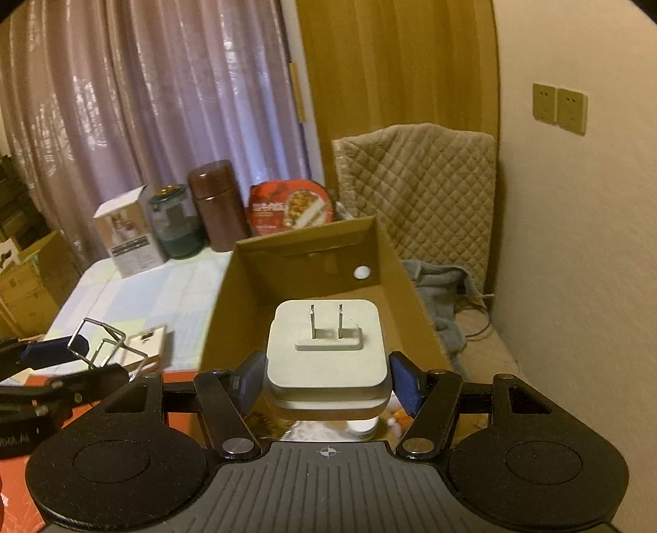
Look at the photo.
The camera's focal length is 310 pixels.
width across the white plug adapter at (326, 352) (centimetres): 5
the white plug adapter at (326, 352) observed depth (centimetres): 13
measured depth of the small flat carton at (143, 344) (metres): 0.45
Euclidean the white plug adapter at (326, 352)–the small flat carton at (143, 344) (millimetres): 457
